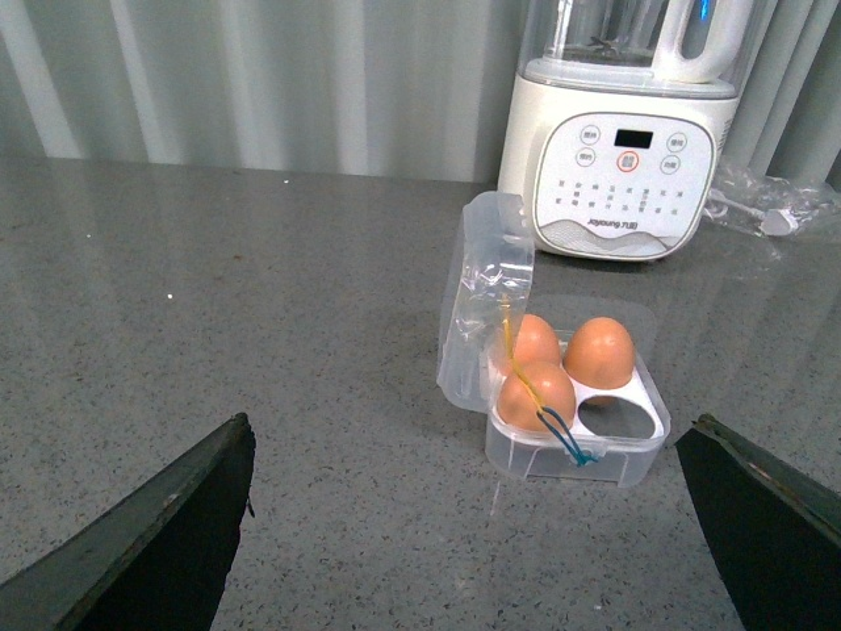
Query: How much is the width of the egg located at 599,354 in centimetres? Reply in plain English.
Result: That'd be about 4.0 cm.
